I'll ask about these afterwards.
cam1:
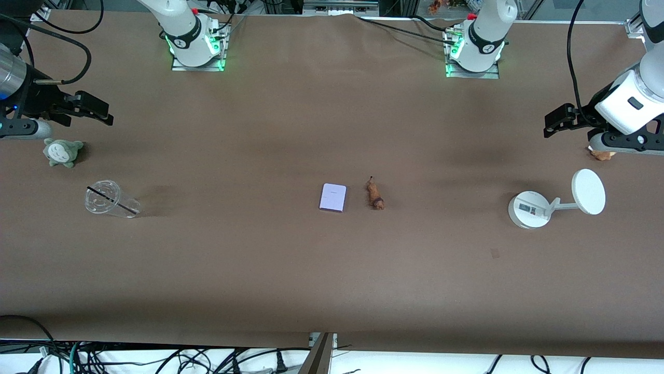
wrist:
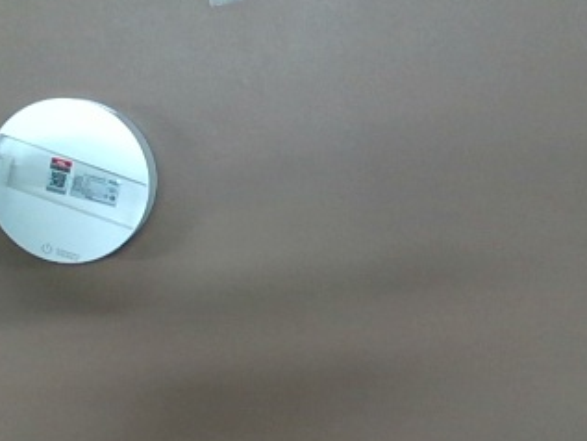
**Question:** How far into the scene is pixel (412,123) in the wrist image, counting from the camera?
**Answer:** Approx. 21 inches.

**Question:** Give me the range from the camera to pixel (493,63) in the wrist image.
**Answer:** Approx. 21 inches.

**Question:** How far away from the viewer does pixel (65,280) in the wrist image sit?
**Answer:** Approx. 22 inches.

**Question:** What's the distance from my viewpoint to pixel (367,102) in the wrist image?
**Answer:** Approx. 21 inches.

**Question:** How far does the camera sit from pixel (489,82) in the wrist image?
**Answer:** Approx. 21 inches.

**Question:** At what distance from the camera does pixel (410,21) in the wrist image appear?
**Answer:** Approx. 21 inches.

